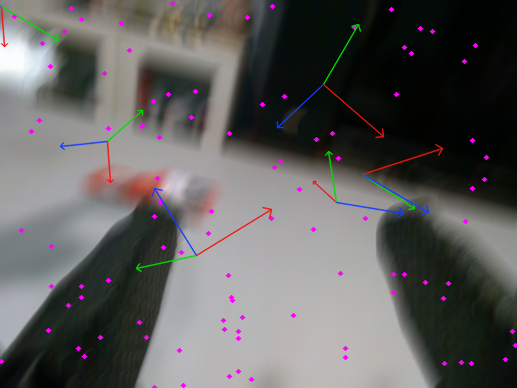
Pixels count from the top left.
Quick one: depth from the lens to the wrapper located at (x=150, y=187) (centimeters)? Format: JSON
{"result_cm": 38.7}

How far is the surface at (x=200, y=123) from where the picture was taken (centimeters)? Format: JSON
{"result_cm": 109.4}

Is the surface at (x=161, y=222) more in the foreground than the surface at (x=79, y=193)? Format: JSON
{"result": true}

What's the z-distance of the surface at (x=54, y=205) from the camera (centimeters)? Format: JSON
{"result_cm": 31.9}

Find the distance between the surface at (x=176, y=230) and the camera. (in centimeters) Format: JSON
{"result_cm": 10.1}

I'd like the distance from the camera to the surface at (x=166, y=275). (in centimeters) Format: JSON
{"result_cm": 9.1}

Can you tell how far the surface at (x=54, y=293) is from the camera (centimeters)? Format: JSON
{"result_cm": 6.1}

